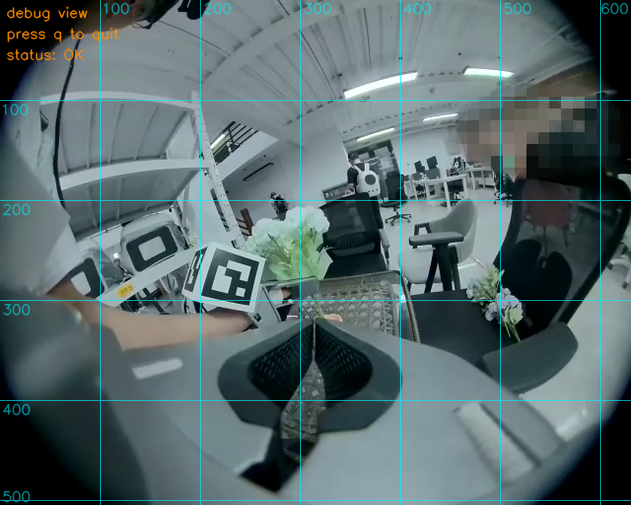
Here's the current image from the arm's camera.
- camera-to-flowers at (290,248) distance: 243 mm.
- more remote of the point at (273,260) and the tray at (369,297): The tray at (369,297).
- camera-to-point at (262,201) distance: 4466 mm.
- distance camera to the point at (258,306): 155 mm.
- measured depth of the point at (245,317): 154 mm.
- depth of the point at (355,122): 3462 mm.
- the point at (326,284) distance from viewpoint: 691 mm.
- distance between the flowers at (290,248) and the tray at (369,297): 400 mm.
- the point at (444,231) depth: 880 mm.
